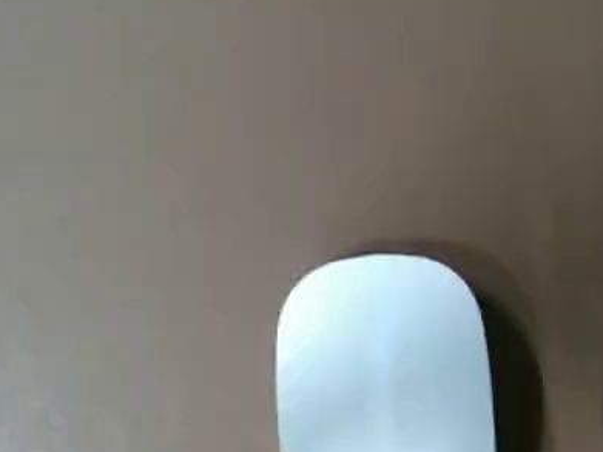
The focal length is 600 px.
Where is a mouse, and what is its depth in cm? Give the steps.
Position in the image: (383, 374)
Edge pixels: (279, 450), (494, 434)
Apparent size = √((494 - 279)² + (450 - 434)²) = 216 px
True size ≈ 5.9 cm
Distance from the camera = focal length · true size / apparent size = 600 · 5.9 / 216 = 16.4 cm
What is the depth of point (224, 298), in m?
0.17
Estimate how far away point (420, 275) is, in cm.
15.8
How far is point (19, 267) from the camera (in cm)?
17.4
